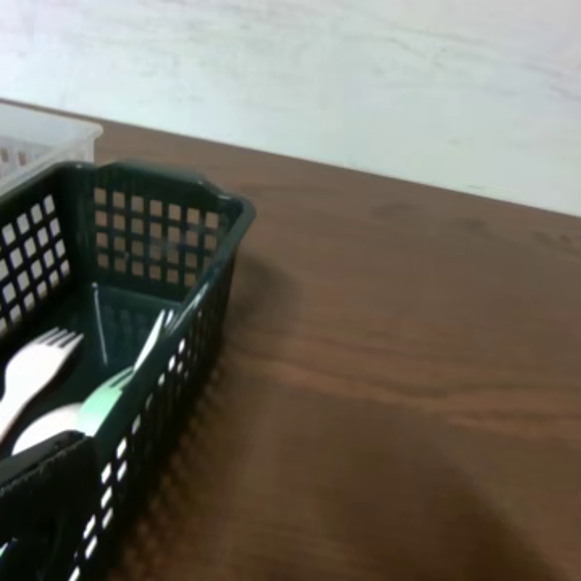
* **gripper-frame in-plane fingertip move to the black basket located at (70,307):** 17.2 centimeters to the left, then 7.7 centimeters down.
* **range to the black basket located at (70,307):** 33.0 centimeters.
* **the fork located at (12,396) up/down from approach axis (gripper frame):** 9.0 centimeters down.
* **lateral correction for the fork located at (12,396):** 16.8 centimeters to the left.
